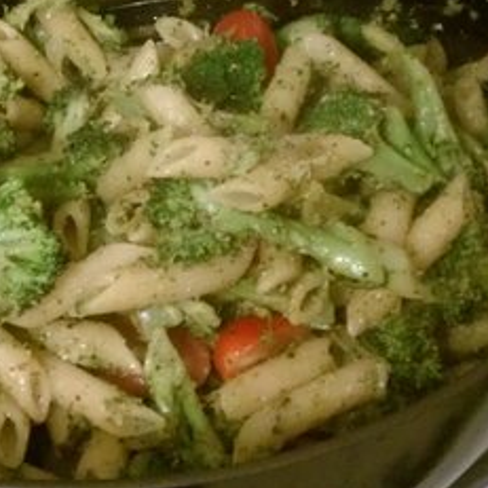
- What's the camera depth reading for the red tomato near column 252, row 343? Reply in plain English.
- As far as I can tell, the red tomato near column 252, row 343 is 20.1 inches from the camera.
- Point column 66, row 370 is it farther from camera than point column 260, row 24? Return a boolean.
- false
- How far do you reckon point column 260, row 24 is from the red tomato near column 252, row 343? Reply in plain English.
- The estimated distance from the red tomato near column 252, row 343 to point column 260, row 24 is 4.2 inches.
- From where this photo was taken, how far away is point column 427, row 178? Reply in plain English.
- The depth at point column 427, row 178 is 21.6 inches.
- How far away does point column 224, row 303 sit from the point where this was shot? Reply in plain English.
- Seen from the camera, point column 224, row 303 lies at a depth of 20.5 inches.
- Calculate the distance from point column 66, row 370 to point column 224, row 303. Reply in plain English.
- As the crow flies, point column 66, row 370 to point column 224, row 303 is 1.8 inches.
